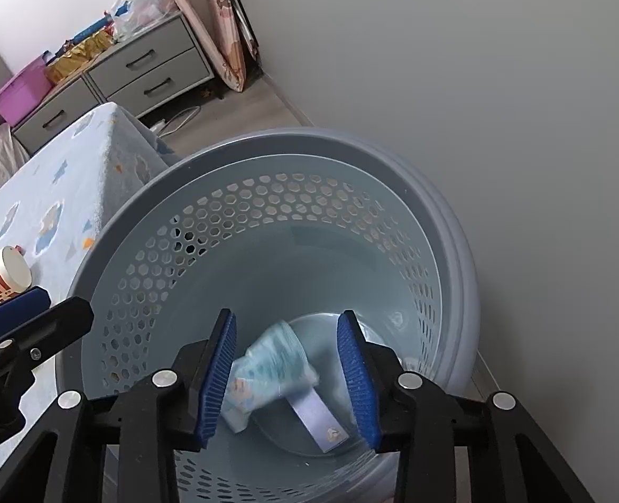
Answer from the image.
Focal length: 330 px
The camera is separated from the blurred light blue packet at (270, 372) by 30.6 centimetres.
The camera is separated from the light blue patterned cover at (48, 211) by 32.9 centimetres.
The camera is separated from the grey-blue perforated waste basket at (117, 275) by 22.9 centimetres.
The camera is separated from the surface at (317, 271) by 34.4 centimetres.
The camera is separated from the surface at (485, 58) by 19.3 centimetres.
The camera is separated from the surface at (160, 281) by 26.9 centimetres.
